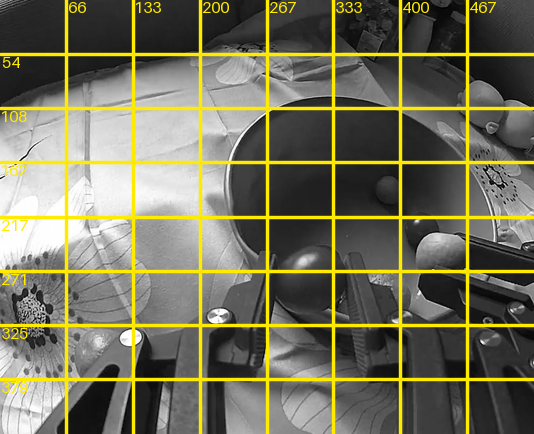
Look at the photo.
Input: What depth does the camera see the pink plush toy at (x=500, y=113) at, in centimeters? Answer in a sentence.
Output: The camera is 37.2 cm from the pink plush toy at (x=500, y=113).
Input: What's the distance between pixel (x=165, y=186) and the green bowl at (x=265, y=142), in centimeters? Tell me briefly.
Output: ~10.3 cm
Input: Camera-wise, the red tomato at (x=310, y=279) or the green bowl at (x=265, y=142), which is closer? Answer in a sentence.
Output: Pretty sure it's the red tomato.
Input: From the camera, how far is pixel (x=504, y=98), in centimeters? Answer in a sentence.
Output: The depth is 46.3 cm.
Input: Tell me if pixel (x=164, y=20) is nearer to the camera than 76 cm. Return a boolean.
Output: True
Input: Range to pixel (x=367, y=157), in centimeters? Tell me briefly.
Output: Estimated at 27.4 cm.
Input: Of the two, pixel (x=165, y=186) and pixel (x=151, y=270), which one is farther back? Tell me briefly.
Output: Probably pixel (x=165, y=186).
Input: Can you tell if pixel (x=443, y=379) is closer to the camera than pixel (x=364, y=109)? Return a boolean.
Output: True
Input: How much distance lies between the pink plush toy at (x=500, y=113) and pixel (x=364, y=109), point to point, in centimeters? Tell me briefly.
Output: Estimated: 35.0 cm.
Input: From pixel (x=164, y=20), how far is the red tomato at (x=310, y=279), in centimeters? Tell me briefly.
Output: ~49.8 cm
